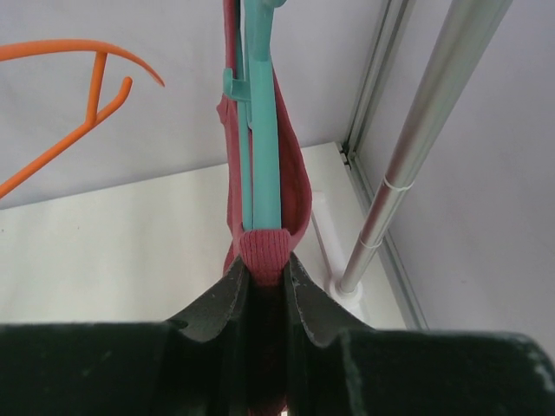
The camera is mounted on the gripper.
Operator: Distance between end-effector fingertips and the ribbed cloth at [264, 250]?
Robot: 3.1 centimeters
